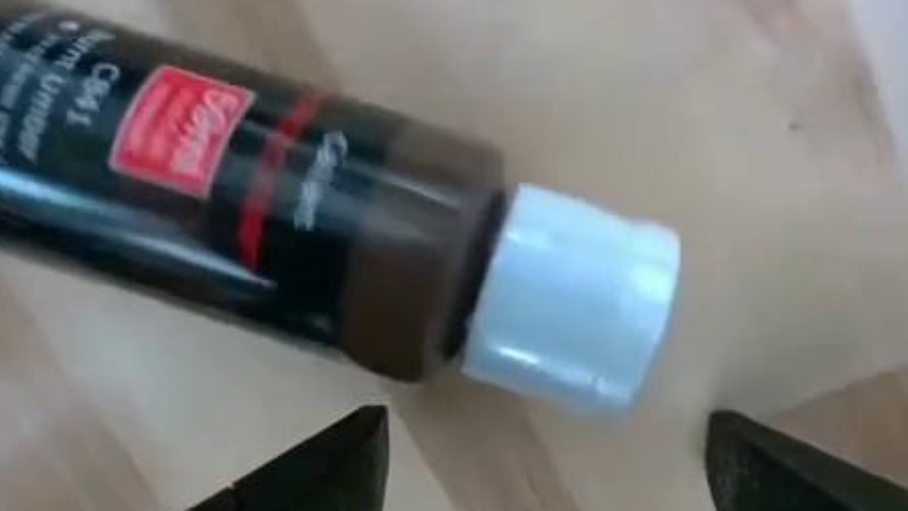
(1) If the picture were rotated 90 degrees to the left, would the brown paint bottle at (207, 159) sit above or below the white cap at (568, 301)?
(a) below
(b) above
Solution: a
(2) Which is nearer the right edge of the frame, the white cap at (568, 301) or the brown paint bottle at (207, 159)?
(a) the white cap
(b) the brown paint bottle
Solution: a
